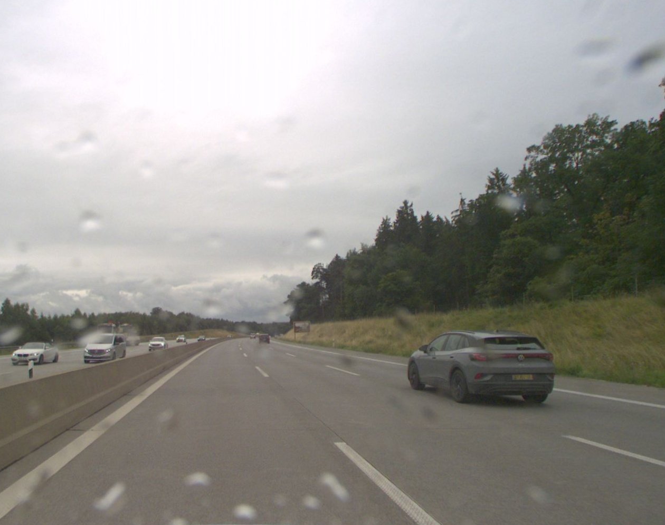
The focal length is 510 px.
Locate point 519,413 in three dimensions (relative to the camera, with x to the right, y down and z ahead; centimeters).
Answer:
(338, 286, 1042)

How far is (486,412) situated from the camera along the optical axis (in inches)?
413

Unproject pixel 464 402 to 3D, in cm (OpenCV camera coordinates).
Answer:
(274, 308, 1184)

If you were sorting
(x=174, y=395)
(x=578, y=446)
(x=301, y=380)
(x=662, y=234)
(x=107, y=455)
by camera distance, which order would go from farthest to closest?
1. (x=662, y=234)
2. (x=301, y=380)
3. (x=174, y=395)
4. (x=578, y=446)
5. (x=107, y=455)

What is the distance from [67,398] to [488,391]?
8.04 metres

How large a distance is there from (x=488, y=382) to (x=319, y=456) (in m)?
5.44

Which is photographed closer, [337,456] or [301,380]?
[337,456]

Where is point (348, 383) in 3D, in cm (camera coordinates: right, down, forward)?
(38, 371, 1599)

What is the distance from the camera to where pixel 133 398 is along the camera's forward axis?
11.4 metres

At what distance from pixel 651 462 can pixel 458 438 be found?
2129mm

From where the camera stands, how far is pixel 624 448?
7416 mm

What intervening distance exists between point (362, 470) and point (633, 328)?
24.1 metres

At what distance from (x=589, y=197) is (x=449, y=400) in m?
50.5

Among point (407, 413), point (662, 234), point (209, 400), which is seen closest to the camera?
point (407, 413)

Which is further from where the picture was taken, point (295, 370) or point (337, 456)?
point (295, 370)

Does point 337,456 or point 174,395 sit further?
point 174,395

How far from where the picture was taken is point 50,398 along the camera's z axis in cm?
701

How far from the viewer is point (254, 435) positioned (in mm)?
7427

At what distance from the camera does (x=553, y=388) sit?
9.93 m

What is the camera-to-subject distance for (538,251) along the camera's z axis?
46.8 metres

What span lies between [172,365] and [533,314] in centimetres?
2316

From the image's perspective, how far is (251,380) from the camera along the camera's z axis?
54.5 feet

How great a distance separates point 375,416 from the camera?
972 cm
